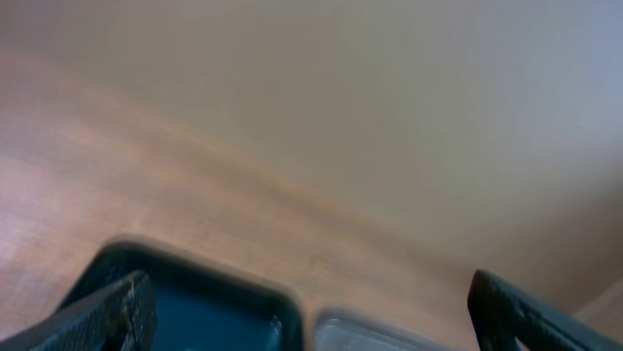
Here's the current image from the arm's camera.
How far is the surface at (162, 209) from me, looking through this camera in centimeters? Tell me briefly.
Somewhere near 38.2 cm.
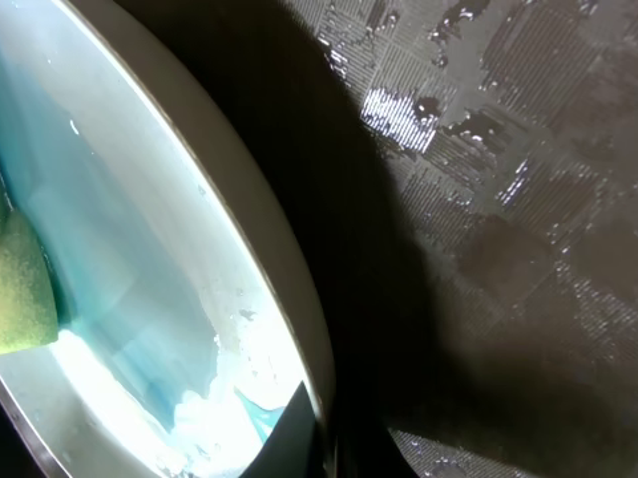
How far is the surface at (120, 137) from me, looking through this camera in centimeters? Tell me briefly.
Somewhere near 10.3 cm.
